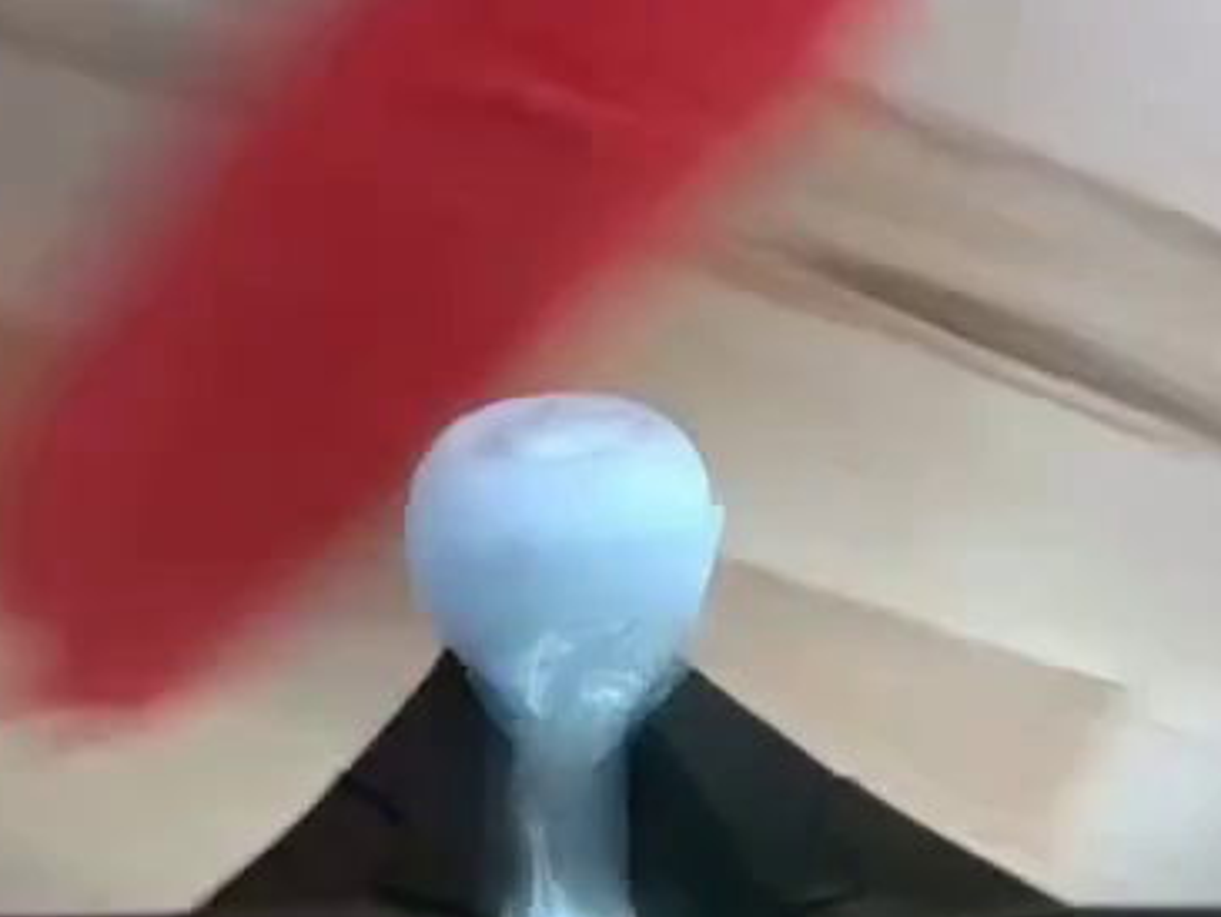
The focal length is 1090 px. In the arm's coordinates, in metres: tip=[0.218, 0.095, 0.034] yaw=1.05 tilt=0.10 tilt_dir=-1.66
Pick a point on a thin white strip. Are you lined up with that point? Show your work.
Thin white strip: at (570, 794)
Spot straight below the gripper: (589, 500)
Gap right in the image ~ -0.001 m
Gap up in the image ~ 0.002 m
Image right, in the arm's axes = (cos(yaw), sin(yaw)) = (cos(1.05), sin(1.05)) = (0.498, 0.867)
Image up, in the arm's axes = (-sin(yaw), cos(yaw)) = (-0.867, 0.498)
Move = gap right * image right + gap up * image up = -0.001 * (0.498, 0.867) + 0.002 * (-0.867, 0.498) = (-0.002, 0.000) m
New position = tip + move = (0.218, 0.095) + (-0.002, 0.000) = (0.216, 0.095) m
Length of the move = sqrt((-0.002)**2 + 0.000**2) = 0.002 m
Lined up (within 0.02 m)? 0.002 < 0.02, so yes
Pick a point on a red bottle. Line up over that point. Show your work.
Red bottle: at (419, 286)
Spot straight below the gripper: (589, 500)
Gap right in the image ~ -0.023 m
Gap up in the image ~ 0.033 m
Image right, in the arm's axes = (cos(yaw), sin(yaw)) = (cos(1.05), sin(1.05)) = (0.498, 0.867)
Image up, in the arm's axes = (-sin(yaw), cos(yaw)) = (-0.867, 0.498)
Move = gap right * image right + gap up * image up = -0.023 * (0.498, 0.867) + 0.033 * (-0.867, 0.498) = (-0.040, -0.004) m
New position = tip + move = (0.218, 0.095) + (-0.040, -0.004) = (0.178, 0.091) m
Length of the move = sqrt((-0.040)**2 + (-0.004)**2) = 0.040 m
Lined up already (within 0.02 m)? 0.040 >= 0.02, so no
